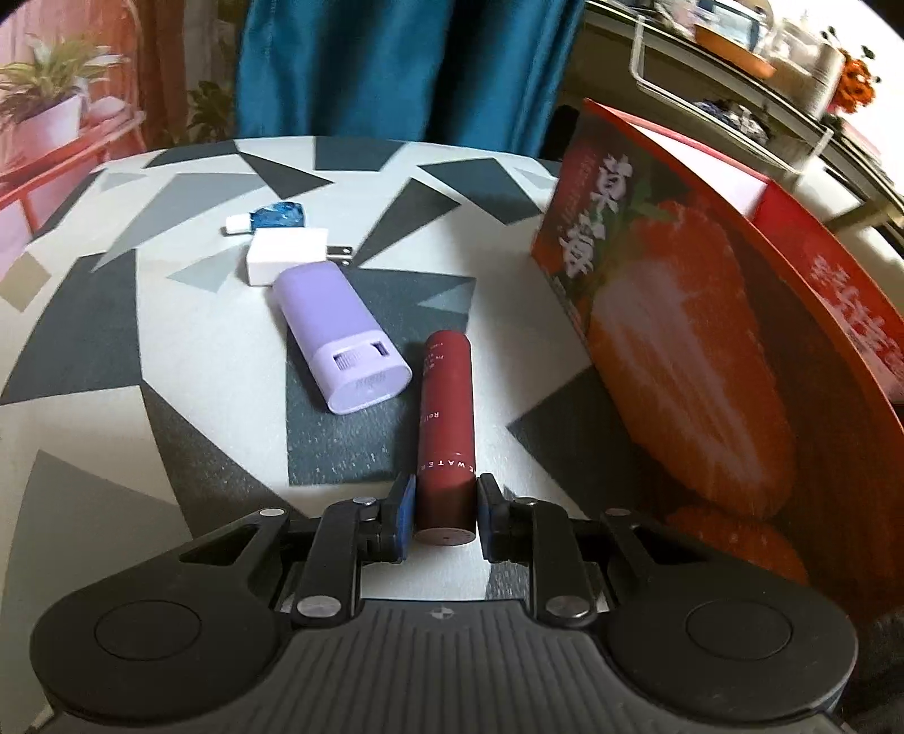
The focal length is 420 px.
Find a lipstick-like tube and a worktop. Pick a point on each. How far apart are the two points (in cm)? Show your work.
Lipstick-like tube: pixel (444, 429), depth ~ 15.9 cm
Worktop: pixel (169, 362), depth ~ 18.4 cm
Difference in the image plane ~ 14.5 cm
Depth difference = 18.4 - 15.9 = 2.5 cm
Straight-line distance = sqrt(difference in the image plane**2 + depth difference**2) = sqrt(14.5**2 + 2.5**2) = 14.7 cm
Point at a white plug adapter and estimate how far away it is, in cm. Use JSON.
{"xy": [288, 261], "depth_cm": 22.0}
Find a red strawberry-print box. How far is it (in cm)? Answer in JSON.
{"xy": [666, 339], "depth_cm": 17.7}
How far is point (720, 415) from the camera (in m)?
0.15
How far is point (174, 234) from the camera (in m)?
0.25
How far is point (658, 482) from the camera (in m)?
0.19
